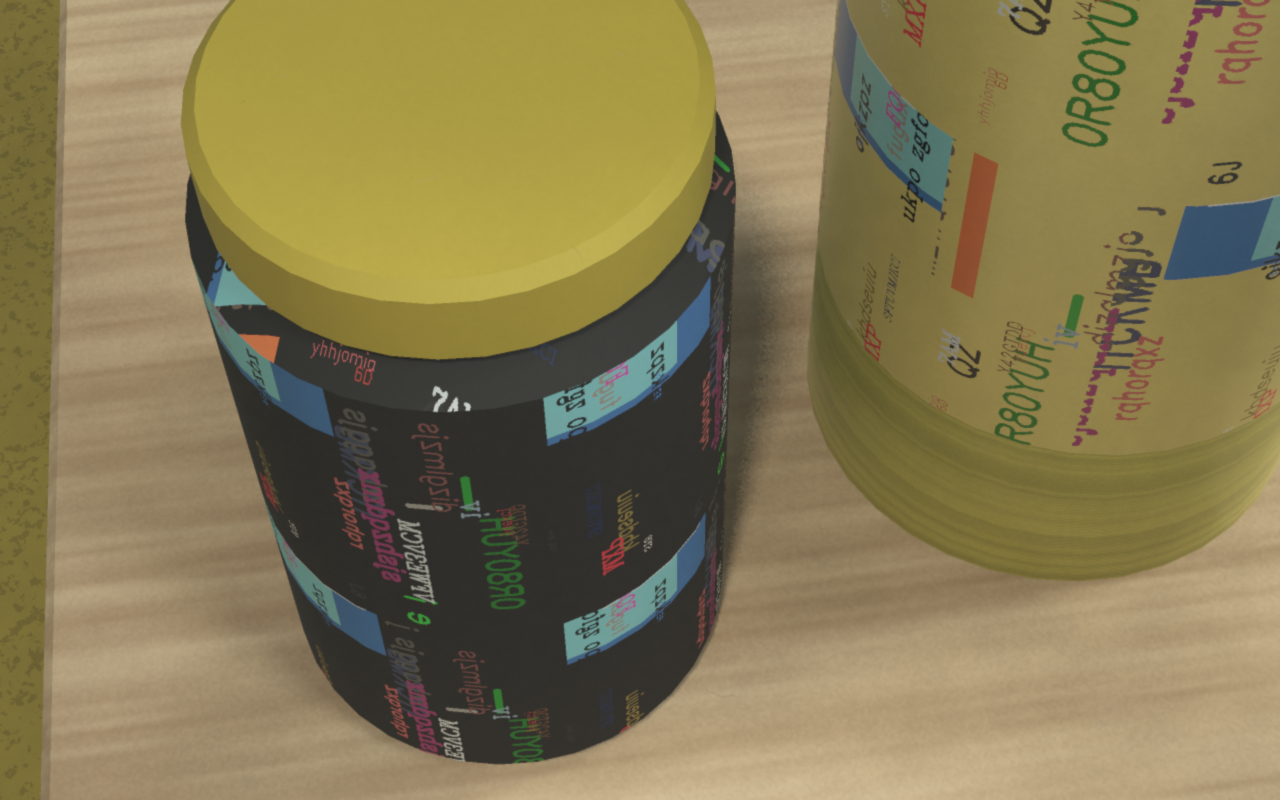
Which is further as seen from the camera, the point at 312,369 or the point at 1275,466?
the point at 1275,466

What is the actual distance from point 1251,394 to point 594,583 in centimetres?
10.8

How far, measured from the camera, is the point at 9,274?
1306 millimetres

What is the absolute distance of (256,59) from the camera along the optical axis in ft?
0.87

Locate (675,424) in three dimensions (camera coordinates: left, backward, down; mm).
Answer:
(-5, -286, 3)

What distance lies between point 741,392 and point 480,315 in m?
0.15

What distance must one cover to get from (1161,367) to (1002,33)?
0.07 m

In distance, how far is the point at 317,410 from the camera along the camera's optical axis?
0.878ft

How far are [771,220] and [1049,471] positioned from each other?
0.10m

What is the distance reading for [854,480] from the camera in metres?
0.38

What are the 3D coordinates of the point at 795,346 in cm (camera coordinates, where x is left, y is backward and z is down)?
(-2.9, -39.7, -1.0)

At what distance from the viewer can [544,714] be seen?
1.084ft

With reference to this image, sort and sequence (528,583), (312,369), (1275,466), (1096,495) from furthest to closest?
(1275,466)
(1096,495)
(528,583)
(312,369)

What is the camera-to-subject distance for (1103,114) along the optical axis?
0.27 m

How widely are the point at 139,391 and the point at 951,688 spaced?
157 mm

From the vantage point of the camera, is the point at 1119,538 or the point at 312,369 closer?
the point at 312,369

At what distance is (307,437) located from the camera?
10.84 inches

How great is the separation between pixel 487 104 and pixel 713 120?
28 millimetres

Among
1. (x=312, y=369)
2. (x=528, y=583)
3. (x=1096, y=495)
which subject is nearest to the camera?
(x=312, y=369)

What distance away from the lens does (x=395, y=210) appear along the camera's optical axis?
0.25 m

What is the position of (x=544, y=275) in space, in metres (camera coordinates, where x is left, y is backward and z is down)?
(0.011, -0.248, -0.014)

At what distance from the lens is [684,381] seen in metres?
0.28

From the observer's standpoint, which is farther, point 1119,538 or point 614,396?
point 1119,538
